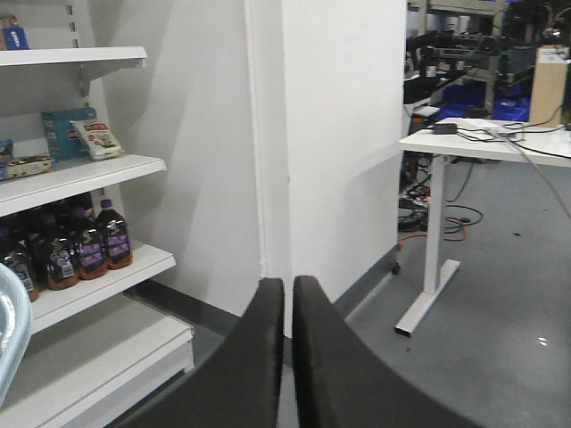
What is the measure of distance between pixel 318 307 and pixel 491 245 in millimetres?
2530

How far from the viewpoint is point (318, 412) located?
0.064 meters

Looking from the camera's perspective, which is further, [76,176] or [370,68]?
[370,68]

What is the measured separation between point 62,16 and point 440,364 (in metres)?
1.696

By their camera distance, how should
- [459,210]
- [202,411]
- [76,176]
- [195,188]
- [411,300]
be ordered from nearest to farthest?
[202,411] → [76,176] → [195,188] → [411,300] → [459,210]

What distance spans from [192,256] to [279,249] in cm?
30.7

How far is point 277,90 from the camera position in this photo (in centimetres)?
125.9

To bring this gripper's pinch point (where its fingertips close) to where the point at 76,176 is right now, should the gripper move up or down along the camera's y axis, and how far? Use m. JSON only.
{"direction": "up", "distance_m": 0.091}

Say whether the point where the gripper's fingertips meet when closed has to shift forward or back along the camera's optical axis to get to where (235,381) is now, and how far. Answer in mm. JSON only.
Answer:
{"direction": "back", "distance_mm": 50}

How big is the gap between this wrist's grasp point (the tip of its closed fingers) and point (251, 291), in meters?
1.269

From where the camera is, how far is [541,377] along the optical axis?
142.8 centimetres

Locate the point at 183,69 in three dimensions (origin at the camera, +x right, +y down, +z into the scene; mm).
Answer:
(-298, -376, 1293)

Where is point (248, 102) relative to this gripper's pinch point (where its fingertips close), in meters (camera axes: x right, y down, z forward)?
(-0.098, -0.287, 1.054)

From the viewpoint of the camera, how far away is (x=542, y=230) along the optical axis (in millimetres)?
2535

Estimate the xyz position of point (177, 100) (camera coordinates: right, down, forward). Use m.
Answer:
(-0.323, -0.297, 1.334)

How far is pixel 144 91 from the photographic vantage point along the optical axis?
4.991 feet

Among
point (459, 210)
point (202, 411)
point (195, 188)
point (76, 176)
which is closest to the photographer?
point (202, 411)

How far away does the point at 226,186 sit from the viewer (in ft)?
4.289

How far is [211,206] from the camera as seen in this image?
136.5 centimetres

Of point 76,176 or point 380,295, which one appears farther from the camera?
point 380,295

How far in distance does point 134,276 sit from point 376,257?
1068mm

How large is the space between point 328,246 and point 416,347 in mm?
480

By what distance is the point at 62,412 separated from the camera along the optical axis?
1.096 metres

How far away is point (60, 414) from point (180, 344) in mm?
370

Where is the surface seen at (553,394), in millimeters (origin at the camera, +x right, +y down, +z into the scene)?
(819, 601, 1356)

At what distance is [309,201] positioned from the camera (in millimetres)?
1435

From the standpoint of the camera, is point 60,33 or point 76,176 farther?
point 60,33
